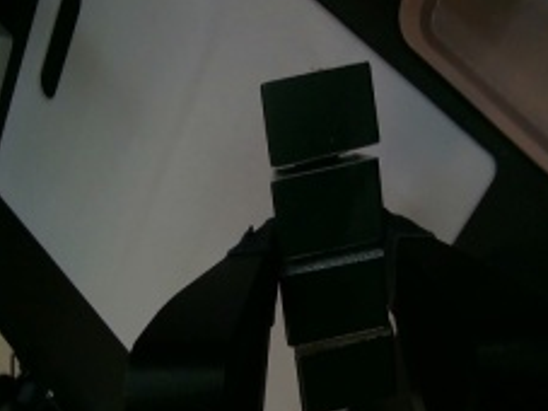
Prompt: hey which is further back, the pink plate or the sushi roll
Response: the pink plate

